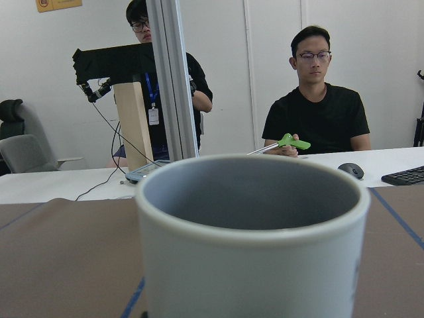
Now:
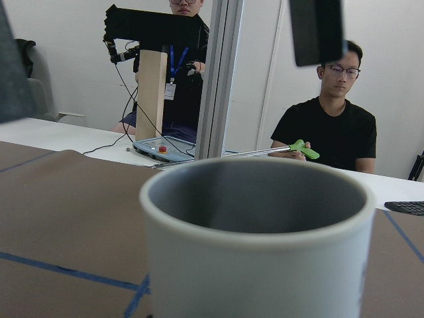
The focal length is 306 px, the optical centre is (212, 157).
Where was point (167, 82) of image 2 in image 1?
[148, 108]
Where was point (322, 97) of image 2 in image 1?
[302, 86]
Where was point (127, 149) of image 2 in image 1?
[121, 182]
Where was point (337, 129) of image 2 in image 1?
[324, 114]
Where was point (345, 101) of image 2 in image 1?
[325, 84]
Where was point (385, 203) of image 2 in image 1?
[382, 177]
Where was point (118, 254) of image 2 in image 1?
[97, 295]
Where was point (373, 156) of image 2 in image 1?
[367, 132]
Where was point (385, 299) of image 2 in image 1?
[368, 283]
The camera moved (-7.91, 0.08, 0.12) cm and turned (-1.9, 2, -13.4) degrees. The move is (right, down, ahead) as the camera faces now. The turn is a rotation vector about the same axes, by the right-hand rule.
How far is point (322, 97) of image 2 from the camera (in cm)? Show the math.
Same point in image 1: (302, 86)
Lens distortion: small
Without the rotation = (302, 86) rotated by (1.9, -2, 13.4) degrees = (306, 98)
Parallax in x = 306 - 322 = -16 px
Pixels from centre = 306 - 212 = 94 px
Depth = (focal length * move right - pixels from centre * move ahead) / parallax = (306 * (-7.91) - 94 * 0.12) / (-16) = (-2420.46 - 11.28) / (-16) = -2431.74 / (-16) = 152.0 cm
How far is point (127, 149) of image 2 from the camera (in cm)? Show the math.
Same point in image 1: (121, 182)
Lens distortion: small
Without the rotation = (121, 182) rotated by (1.9, -2, 13.4) degrees = (107, 149)
Parallax in x = 107 - 127 = -20 px
Pixels from centre = 107 - 212 = -105 px
Depth = (focal length * move right - pixels from centre * move ahead) / parallax = (306 * (-7.91) - (-105) * 0.12) / (-20) = (-2420.46 - (-12.6)) / (-20) = -2407.86 / (-20) = 120.4 cm
